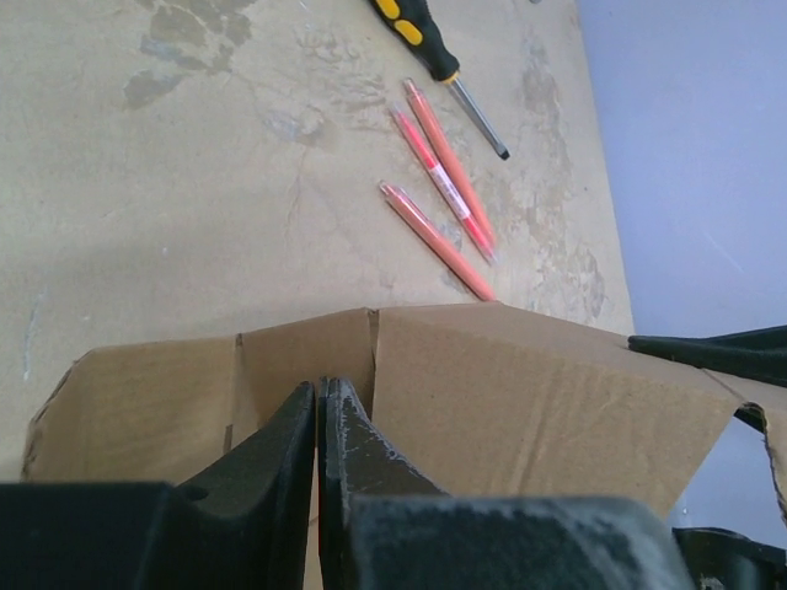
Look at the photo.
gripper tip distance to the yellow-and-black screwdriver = 30.7 cm
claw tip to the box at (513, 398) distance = 5.1 cm
